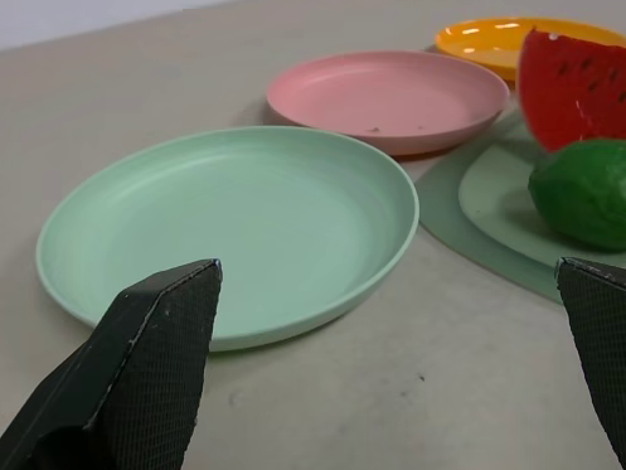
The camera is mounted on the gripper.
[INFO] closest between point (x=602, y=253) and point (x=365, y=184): Point (x=602, y=253)
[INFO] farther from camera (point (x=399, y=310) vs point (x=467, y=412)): Point (x=399, y=310)
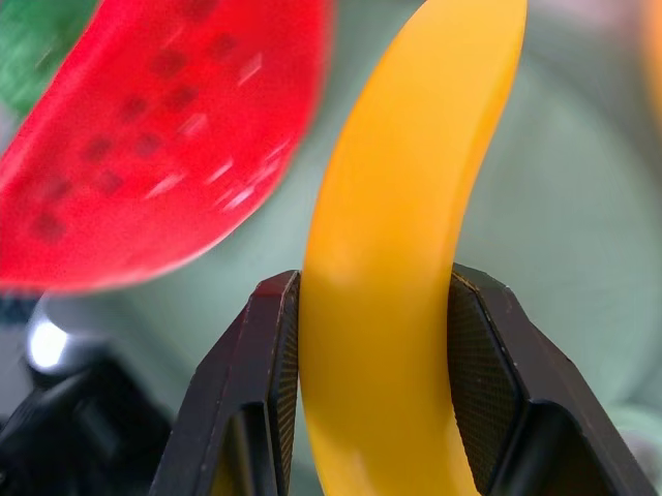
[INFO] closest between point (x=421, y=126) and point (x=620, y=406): Point (x=421, y=126)
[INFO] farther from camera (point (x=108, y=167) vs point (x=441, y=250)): Point (x=108, y=167)
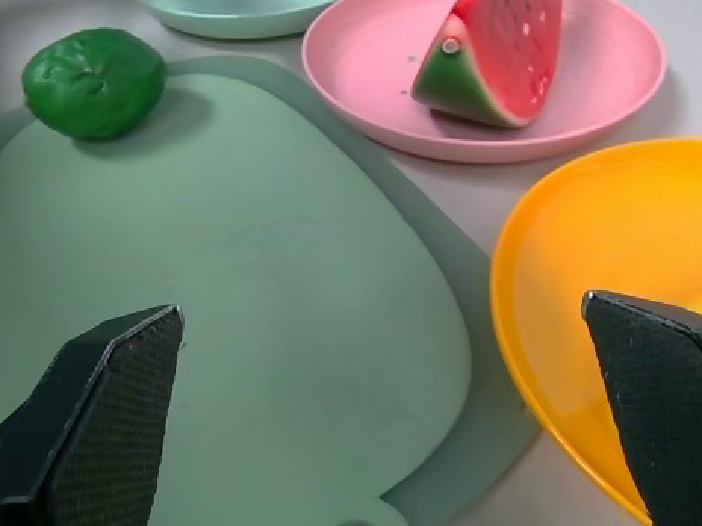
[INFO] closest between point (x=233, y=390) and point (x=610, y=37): Point (x=233, y=390)
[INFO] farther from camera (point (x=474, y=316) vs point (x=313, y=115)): Point (x=313, y=115)
